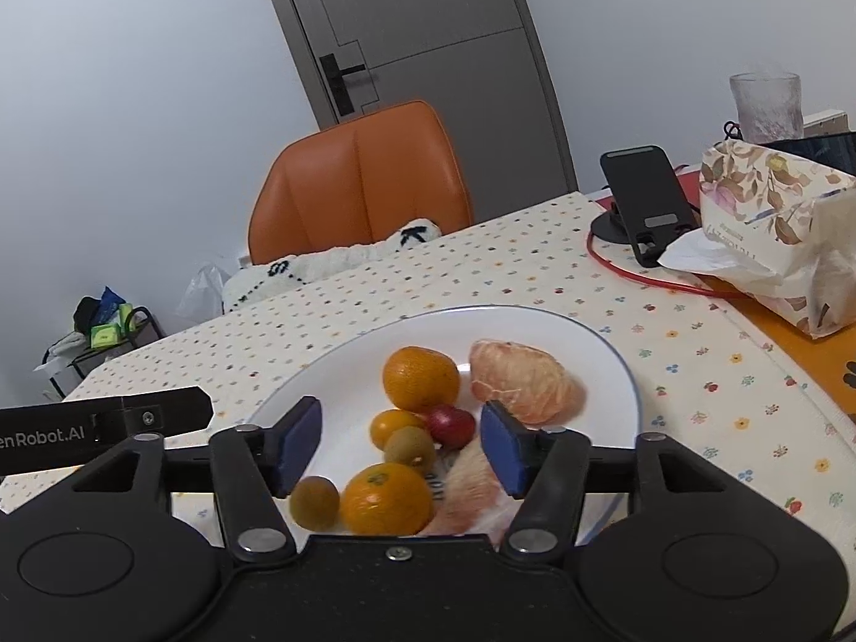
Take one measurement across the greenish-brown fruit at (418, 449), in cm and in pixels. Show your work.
Actual span ≈ 2.4 cm
Edge pixels: (388, 439), (435, 456)
Span in pixels = √((435 − 388)² + (456 − 439)²) = 50 px
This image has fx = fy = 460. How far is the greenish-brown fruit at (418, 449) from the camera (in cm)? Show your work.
Depth = focal length × actual span / span in pixels = 460 × 2.4 / 50 = 22.1 cm
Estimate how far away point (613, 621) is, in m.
0.04
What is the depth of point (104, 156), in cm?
153.9
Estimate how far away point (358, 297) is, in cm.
45.4
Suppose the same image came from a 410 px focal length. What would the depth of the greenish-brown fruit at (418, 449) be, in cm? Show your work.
Depth = focal length × actual span / span in pixels = 410 × 2.4 / 50 = 19.7 cm
